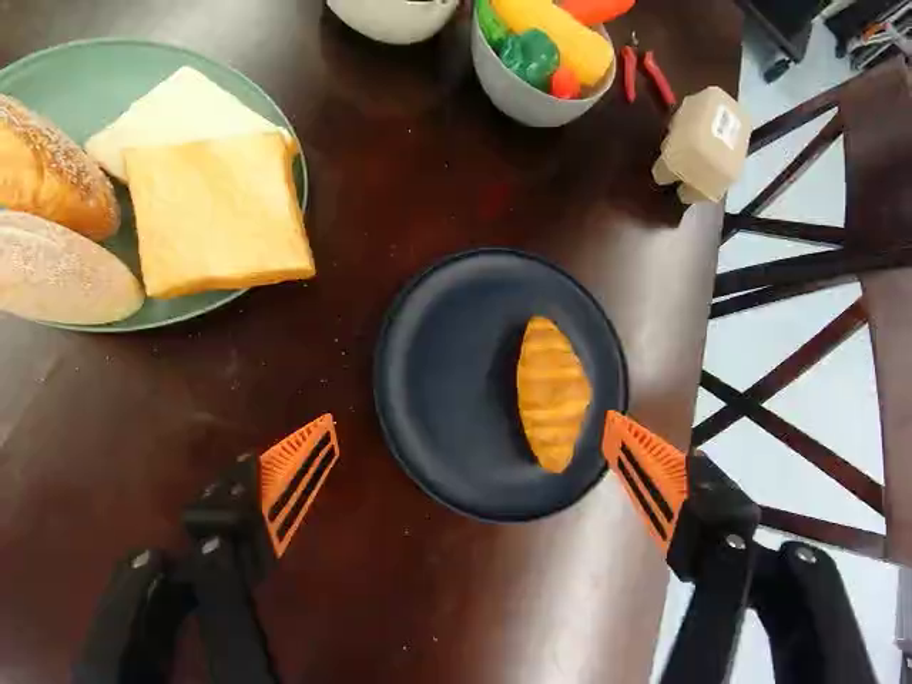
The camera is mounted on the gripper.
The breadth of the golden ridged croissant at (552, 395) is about 6.6 centimetres.
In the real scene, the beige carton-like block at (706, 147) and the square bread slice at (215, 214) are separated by 51.2 centimetres, point to point.
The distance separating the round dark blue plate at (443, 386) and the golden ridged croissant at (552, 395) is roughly 9.7 centimetres.
